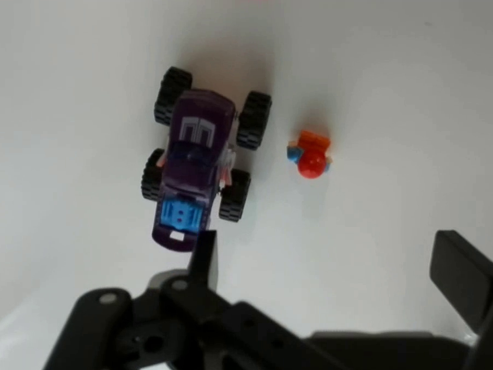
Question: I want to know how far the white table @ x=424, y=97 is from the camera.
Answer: Depth: 20.2 cm.

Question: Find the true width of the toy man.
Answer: Around 2.2 cm, I'd say.

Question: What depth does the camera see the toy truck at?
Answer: About 17.9 cm.

